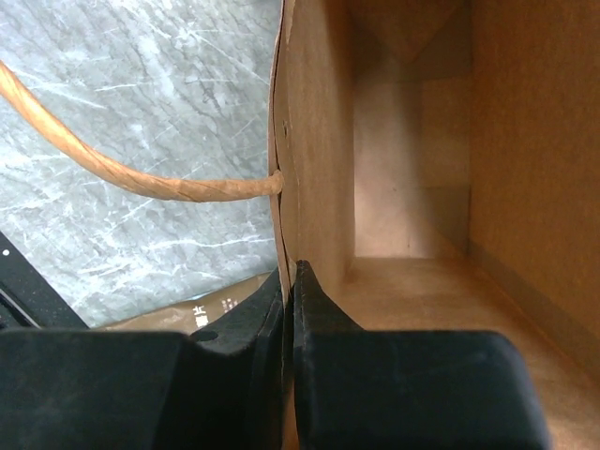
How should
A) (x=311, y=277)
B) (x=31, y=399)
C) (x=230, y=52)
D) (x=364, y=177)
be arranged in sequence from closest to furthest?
(x=31, y=399) → (x=311, y=277) → (x=230, y=52) → (x=364, y=177)

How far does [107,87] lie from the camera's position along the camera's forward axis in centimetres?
29.8

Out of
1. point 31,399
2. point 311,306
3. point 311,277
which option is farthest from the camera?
point 311,277

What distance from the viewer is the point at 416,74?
0.346 m

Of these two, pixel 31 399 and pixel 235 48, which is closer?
pixel 31 399

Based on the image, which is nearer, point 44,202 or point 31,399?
point 31,399

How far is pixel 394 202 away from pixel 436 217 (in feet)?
0.143

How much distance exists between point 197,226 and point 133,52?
6.24 inches

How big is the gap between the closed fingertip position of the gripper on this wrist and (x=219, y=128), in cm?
23.6

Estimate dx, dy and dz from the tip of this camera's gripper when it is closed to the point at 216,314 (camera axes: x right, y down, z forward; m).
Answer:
(-0.082, 0.070, 0.205)

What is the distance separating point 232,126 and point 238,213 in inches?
3.34

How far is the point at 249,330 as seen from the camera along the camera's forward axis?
8.0cm

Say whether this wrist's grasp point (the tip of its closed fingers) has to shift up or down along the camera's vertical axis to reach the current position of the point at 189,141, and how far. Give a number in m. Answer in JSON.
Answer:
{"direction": "up", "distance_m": 0.093}

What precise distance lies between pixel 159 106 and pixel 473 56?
27.8 cm

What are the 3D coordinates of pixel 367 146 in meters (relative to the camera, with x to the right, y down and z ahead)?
(0.062, -0.077, 0.375)

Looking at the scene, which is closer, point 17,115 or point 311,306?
point 311,306

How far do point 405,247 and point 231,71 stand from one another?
24.1cm

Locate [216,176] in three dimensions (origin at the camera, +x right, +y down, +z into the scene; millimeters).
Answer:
(-87, -44, 353)

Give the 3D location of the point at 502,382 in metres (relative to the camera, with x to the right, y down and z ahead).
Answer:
(0.017, 0.014, 0.032)

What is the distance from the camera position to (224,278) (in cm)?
37.9

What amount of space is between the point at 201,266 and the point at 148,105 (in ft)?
0.511

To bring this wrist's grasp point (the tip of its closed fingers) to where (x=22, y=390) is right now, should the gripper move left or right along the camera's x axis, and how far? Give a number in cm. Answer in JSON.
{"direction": "left", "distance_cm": 1.9}

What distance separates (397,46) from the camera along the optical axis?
0.347 metres

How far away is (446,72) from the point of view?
336 mm

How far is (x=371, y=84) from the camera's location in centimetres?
36.1

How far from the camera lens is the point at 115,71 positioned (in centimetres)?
29.8

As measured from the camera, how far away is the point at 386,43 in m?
0.349
